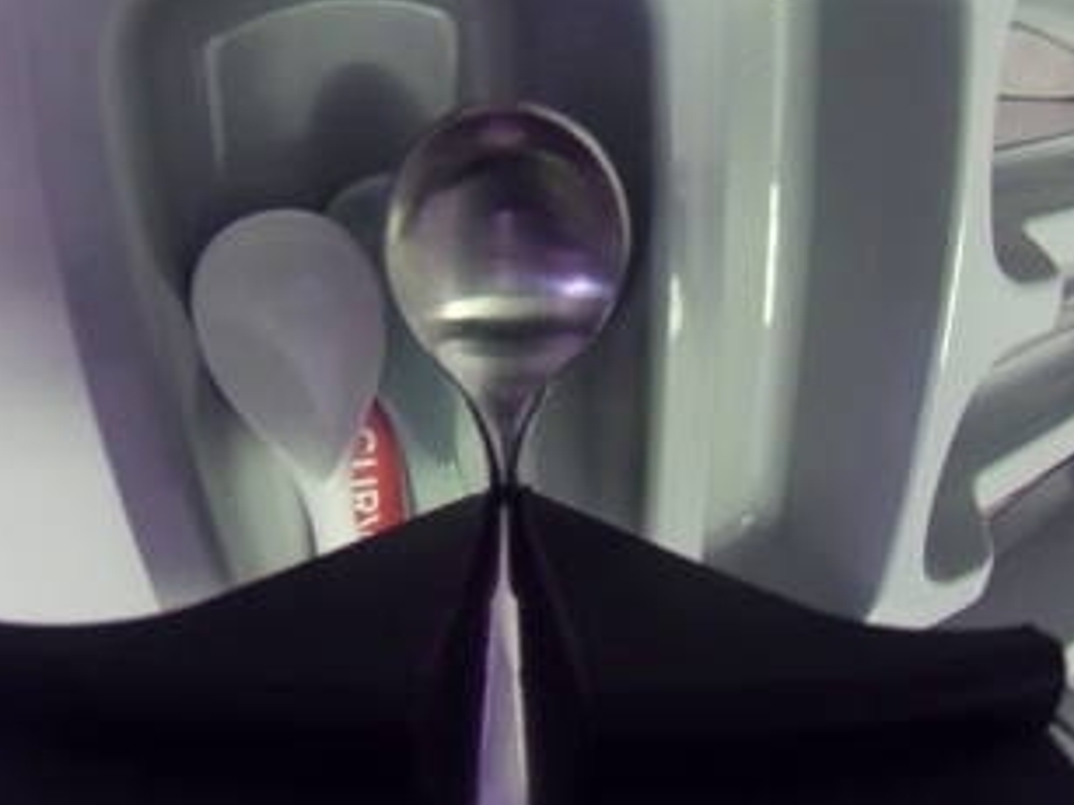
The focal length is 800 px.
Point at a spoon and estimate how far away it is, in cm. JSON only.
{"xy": [285, 292], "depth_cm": 10.0}
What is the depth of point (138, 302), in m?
0.081
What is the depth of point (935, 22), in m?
0.097
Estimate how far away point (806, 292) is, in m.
0.132
